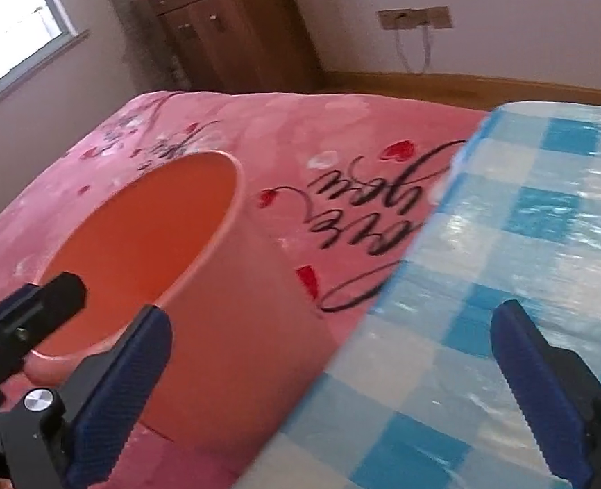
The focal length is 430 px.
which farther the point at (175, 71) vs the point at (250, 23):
The point at (175, 71)
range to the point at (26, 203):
1.35 m
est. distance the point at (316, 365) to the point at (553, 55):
1.44 m
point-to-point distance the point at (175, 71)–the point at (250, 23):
1.02 m
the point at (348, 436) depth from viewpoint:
0.27 m
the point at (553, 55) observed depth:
1.21 m
